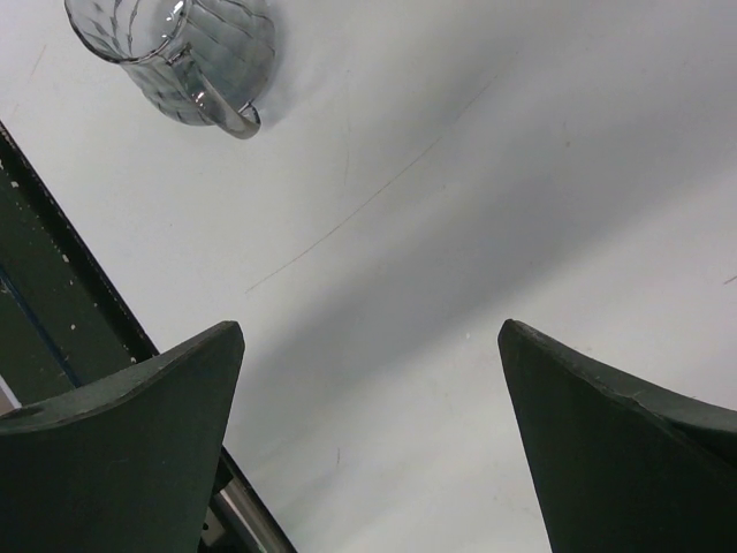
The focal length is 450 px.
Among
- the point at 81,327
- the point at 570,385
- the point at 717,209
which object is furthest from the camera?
the point at 81,327

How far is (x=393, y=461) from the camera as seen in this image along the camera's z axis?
34.1cm

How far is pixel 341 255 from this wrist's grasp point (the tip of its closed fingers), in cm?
18.7

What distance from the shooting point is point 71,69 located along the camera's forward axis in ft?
1.17

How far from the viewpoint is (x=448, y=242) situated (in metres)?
0.32

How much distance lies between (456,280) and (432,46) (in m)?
0.16

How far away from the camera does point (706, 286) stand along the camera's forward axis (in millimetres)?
291

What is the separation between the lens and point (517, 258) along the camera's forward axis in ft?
1.02

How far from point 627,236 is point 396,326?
6.58 inches

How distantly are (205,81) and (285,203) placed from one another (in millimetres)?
101

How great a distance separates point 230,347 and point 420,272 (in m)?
0.20

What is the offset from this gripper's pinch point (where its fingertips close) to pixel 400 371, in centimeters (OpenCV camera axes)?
(2.1, 5.1, 18.3)

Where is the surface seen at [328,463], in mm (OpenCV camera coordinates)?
(-35, 144, 351)

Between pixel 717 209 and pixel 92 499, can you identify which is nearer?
pixel 92 499

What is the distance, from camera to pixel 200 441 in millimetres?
115

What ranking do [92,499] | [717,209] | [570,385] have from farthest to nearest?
1. [717,209]
2. [570,385]
3. [92,499]

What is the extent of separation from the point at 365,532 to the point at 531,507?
12.8 cm

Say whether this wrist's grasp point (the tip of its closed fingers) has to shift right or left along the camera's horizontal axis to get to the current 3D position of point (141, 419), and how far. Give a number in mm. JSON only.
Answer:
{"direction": "left", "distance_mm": 44}

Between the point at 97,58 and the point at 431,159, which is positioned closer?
the point at 431,159

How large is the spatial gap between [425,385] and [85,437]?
0.28 metres

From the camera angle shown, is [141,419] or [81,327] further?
[81,327]

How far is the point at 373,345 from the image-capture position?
33.4 centimetres

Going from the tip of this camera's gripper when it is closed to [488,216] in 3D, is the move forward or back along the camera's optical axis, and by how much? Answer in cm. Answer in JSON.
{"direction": "forward", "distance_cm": 16.1}

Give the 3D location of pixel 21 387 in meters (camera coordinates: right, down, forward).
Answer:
(-0.310, 0.096, 0.391)

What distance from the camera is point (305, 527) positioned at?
0.36 m

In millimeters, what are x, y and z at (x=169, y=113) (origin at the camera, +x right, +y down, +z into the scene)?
(-146, -119, 321)

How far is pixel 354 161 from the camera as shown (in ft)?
1.06
